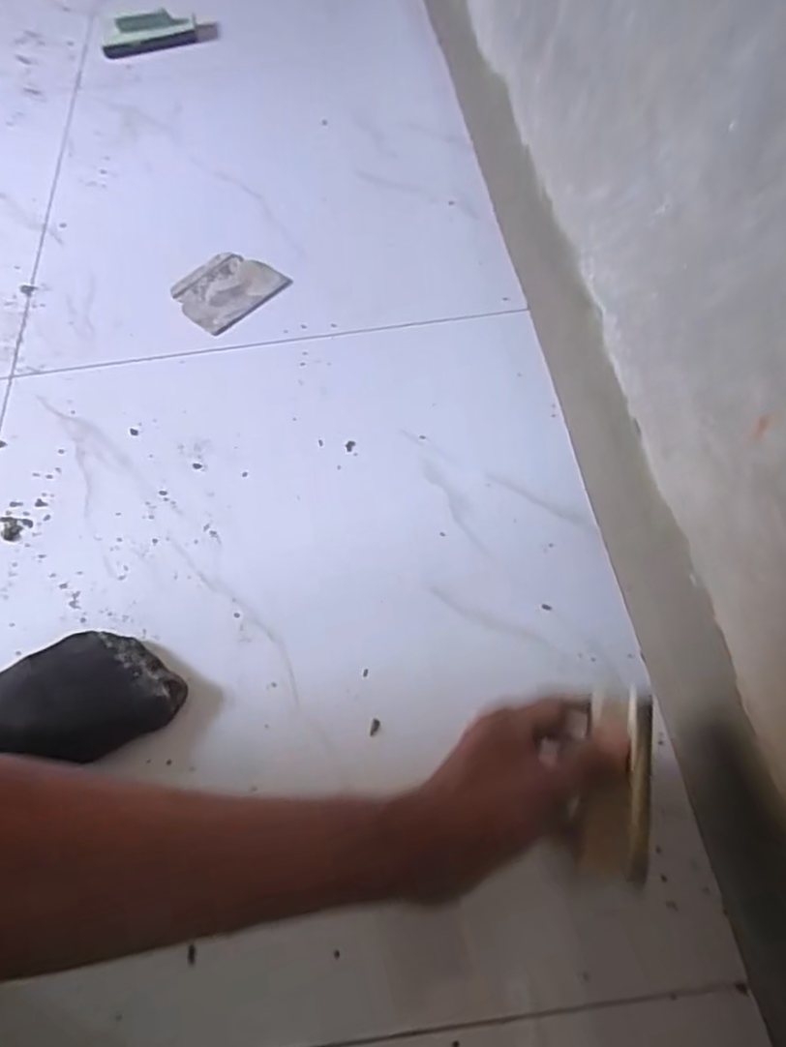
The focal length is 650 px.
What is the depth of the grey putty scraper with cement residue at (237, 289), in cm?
73.7
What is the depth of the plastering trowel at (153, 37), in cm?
101.4
